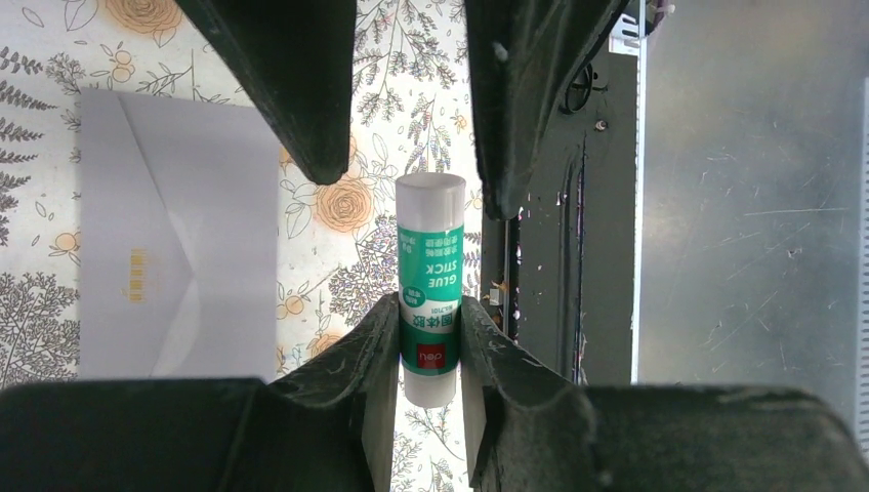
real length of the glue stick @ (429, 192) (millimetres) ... 74
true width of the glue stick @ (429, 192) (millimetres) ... 18
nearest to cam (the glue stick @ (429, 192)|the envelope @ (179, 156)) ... glue stick
